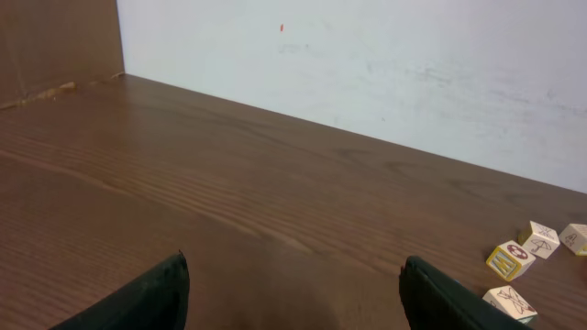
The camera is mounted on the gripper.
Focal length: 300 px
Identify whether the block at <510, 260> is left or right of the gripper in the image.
Right
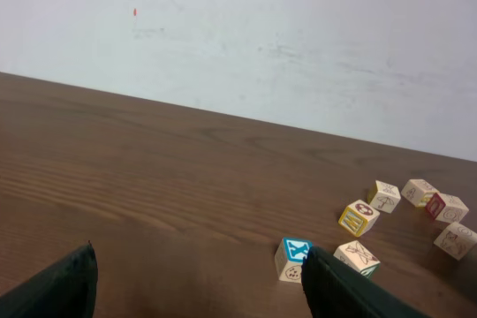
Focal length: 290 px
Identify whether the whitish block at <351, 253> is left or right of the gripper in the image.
Right
